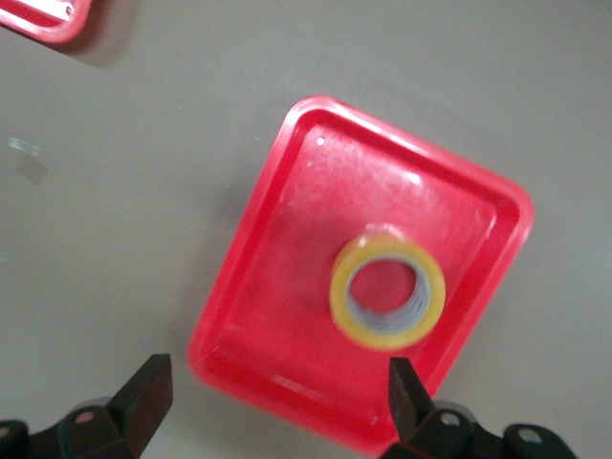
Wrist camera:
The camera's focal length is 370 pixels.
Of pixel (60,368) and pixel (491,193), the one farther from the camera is pixel (60,368).
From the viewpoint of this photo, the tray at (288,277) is 41.3 centimeters away.
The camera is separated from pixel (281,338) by 42.6 centimeters.
